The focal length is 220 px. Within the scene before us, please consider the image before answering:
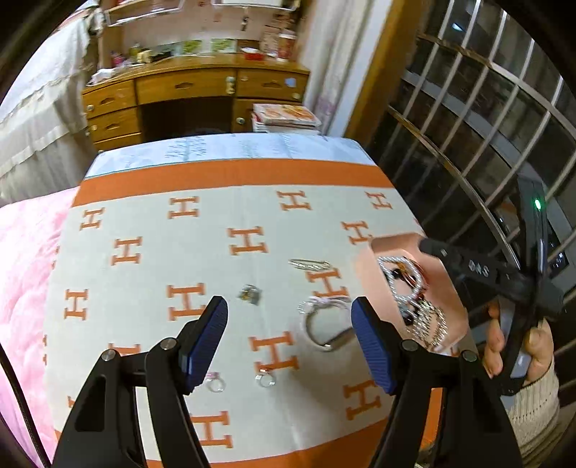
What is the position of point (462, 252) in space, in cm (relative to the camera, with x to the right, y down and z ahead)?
(14.8, 0.7, 14.2)

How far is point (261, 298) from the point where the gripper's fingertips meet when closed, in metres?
0.128

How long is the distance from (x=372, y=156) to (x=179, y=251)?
93.9 centimetres

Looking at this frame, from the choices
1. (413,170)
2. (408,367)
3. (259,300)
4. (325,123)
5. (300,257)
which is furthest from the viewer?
(325,123)

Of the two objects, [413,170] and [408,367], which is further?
[413,170]

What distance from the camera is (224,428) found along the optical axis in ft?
0.523

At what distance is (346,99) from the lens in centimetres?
88.0

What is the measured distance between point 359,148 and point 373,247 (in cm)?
34.1

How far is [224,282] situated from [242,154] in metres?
0.270

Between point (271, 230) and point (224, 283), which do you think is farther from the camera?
point (271, 230)

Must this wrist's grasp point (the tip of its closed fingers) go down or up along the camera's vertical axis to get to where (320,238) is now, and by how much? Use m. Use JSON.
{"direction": "up", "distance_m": 0.043}

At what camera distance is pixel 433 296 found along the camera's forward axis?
29.2cm

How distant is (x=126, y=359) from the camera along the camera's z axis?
0.065m

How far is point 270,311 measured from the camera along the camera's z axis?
0.245 meters

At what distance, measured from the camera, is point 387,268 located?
306mm

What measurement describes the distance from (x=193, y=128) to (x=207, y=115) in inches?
5.15

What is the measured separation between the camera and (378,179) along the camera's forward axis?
445 millimetres

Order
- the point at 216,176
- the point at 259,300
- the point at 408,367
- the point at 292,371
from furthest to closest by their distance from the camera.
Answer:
the point at 216,176, the point at 259,300, the point at 292,371, the point at 408,367

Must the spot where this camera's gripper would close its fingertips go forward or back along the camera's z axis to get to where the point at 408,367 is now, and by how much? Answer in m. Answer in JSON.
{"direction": "back", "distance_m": 0.067}

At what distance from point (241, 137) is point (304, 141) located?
0.474 feet

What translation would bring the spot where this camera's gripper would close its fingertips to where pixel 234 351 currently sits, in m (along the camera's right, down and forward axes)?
(-0.054, 0.079, 0.081)

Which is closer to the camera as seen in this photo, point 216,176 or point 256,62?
point 216,176

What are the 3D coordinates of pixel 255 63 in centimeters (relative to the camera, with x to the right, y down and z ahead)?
(-14.6, -83.9, 76.9)

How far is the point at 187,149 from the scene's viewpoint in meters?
0.390

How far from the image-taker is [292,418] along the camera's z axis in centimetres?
17.8

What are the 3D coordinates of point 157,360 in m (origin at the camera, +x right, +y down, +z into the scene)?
(-0.048, 0.043, 0.064)

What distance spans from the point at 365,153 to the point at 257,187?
0.324 meters
